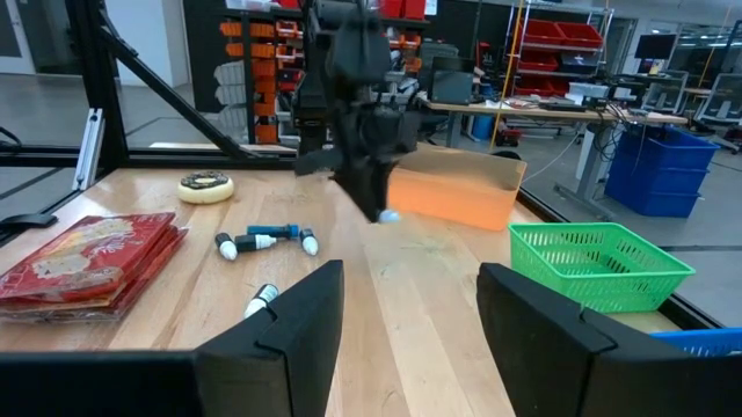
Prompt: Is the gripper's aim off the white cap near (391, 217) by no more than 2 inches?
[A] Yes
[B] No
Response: B

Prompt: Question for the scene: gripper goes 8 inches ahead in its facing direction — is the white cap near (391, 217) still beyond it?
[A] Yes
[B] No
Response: A

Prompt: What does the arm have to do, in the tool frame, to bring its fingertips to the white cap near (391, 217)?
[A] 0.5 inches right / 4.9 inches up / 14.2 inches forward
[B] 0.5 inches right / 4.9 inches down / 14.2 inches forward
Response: B

